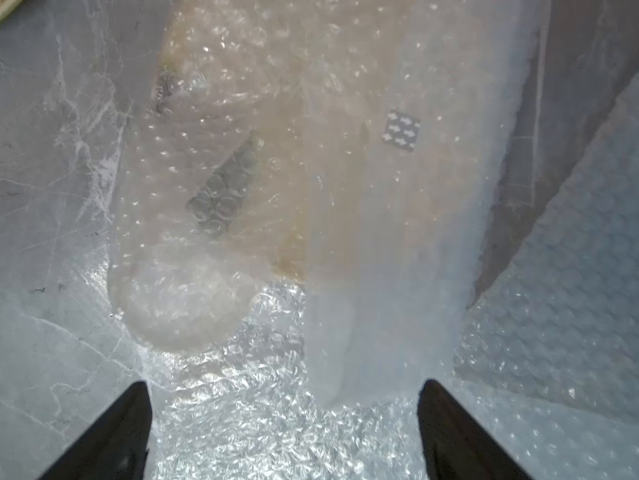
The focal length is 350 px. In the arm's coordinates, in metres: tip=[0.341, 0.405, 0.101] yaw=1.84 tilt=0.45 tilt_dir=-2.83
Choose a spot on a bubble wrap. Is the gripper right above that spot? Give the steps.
Bubble wrap: pixel (629, 320)
Spot straight below the gripper: (290, 305)
Error right in the image ≈ 0.175 m
Error up in the image ≈ -0.005 m
Image right, in the arm's axes = (cos(yaw), sin(yaw)) = (cos(1.84), sin(1.84)) = (-0.266, 0.964)
Image up, in the arm's axes = (-sin(yaw), cos(yaw)) = (-0.964, -0.266)
Move = error right × image right + error up × image up = 0.175 × (-0.266, 0.964) + (-0.005) × (-0.964, -0.266) = (-0.042, 0.170) m
Target = tip + move = (0.341, 0.405) + (-0.042, 0.170) = (0.299, 0.575) m
Length of the move = √((-0.042)² + 0.170²) = 0.175 m
Lined up (within 0.02 m)? 0.175 ≥ 0.02, so no
